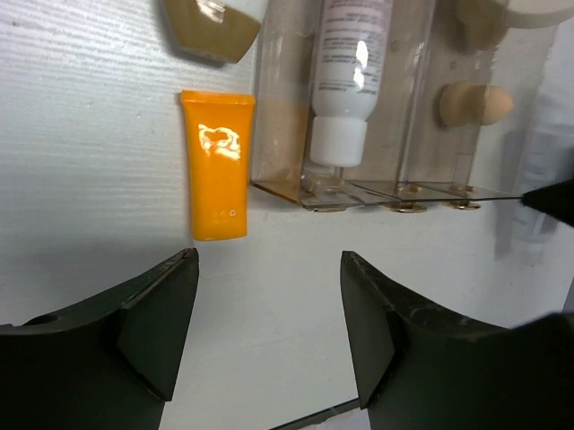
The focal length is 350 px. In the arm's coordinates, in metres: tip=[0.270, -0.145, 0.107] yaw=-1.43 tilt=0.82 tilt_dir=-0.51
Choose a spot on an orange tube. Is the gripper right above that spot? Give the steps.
Orange tube: at (218, 118)
Going straight down, the gripper lands at: (200, 216)
Offset right in the picture ≈ 0.015 m
Offset up in the picture ≈ 0.057 m
Picture right, in the arm's axes = (cos(yaw), sin(yaw)) = (cos(-1.43), sin(-1.43)) = (0.140, -0.990)
Picture up, in the arm's axes = (-sin(yaw), cos(yaw)) = (0.990, 0.140)
Move = offset right * picture right + offset up * picture up = 0.015 * (0.140, -0.990) + 0.057 * (0.990, 0.140) = (0.059, -0.007) m
New position = tip + move = (0.270, -0.145) + (0.059, -0.007) = (0.329, -0.152) m
Distance to move = sqrt(0.059^2 + (-0.007)^2) = 0.059 m
Lined up (within 0.02 m)? 0.059 >= 0.02, so no
